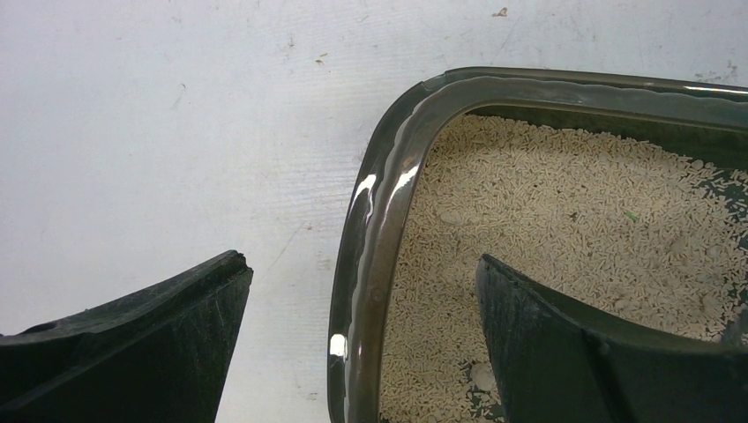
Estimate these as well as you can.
Prompt: Is the target, the litter box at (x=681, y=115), left or right of where the fingers are?
Response: right

Prompt: I need the approach-axis distance from the fingertips to the litter box. Report lengths in metres. Number only.
Response: 0.070

